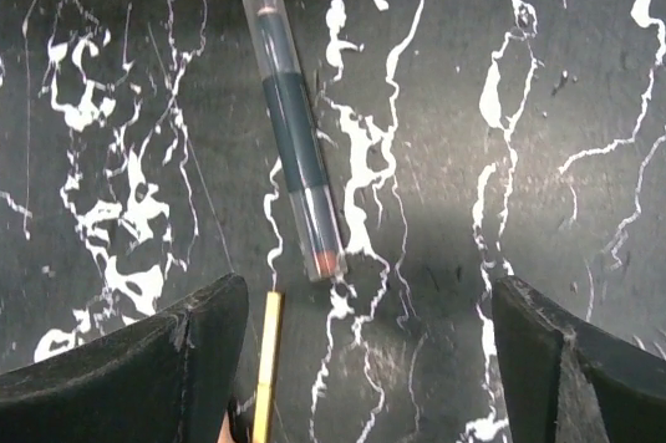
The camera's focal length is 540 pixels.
* **the stick forward separation from the fingertips along the gripper's pointing direction:** 3.4 cm
* **the stick left-right relation to gripper:** left
